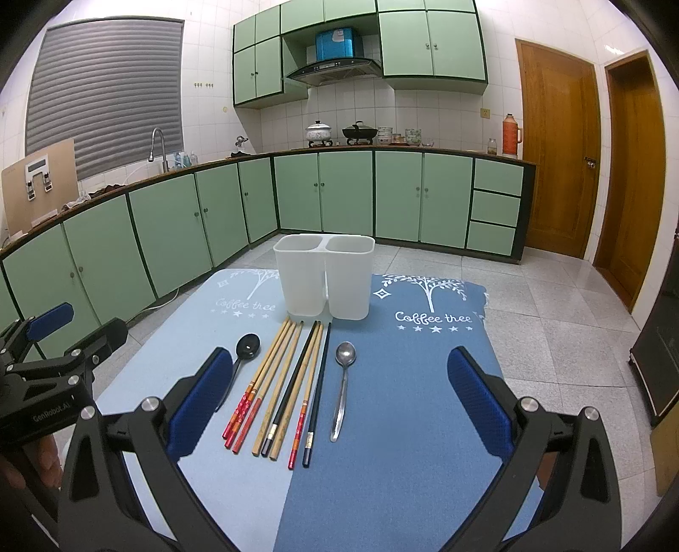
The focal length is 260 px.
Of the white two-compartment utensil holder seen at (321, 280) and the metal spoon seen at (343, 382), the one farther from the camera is the white two-compartment utensil holder.
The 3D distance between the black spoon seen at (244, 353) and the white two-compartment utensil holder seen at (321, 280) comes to 0.159m.
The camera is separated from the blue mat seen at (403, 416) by 0.257m.
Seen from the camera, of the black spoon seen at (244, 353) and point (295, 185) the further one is point (295, 185).
